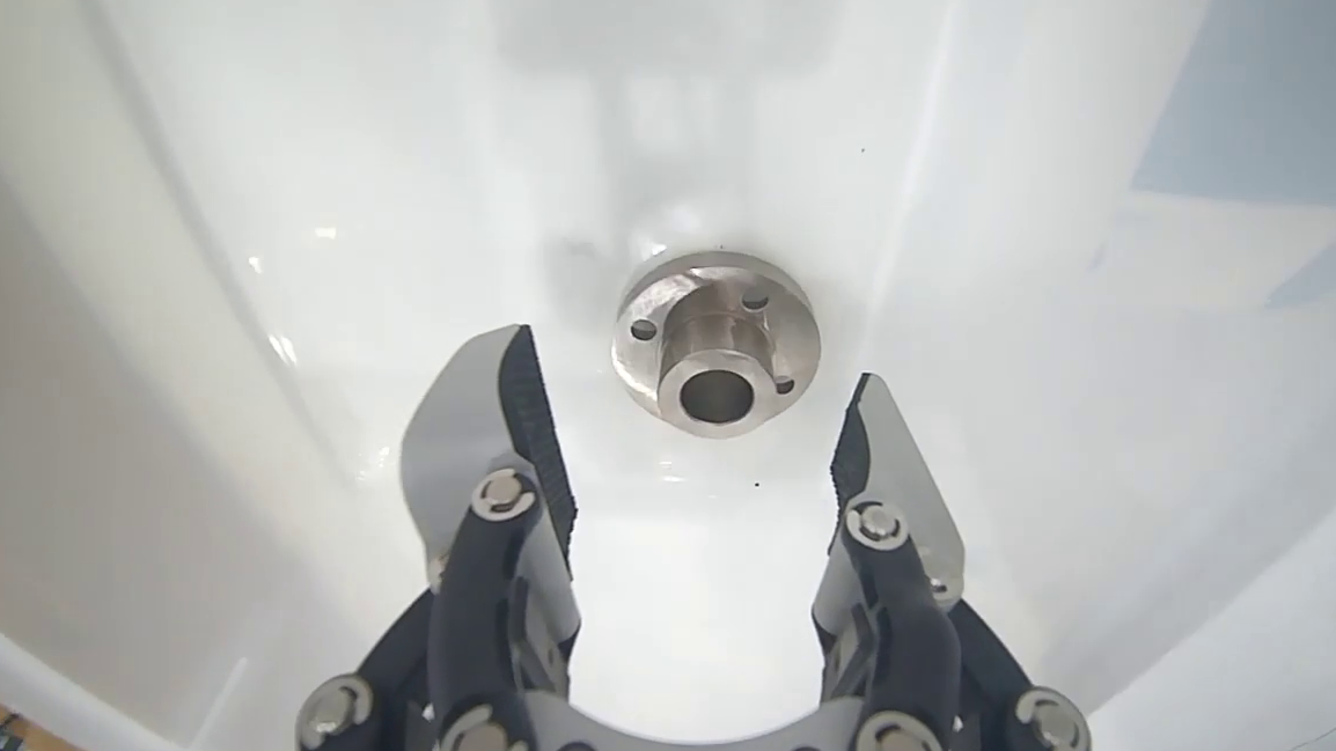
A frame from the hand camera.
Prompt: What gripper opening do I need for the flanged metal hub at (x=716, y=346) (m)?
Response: Roughly 0.053 m.

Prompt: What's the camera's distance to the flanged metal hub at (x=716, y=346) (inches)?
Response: Roughly 5.2 in.

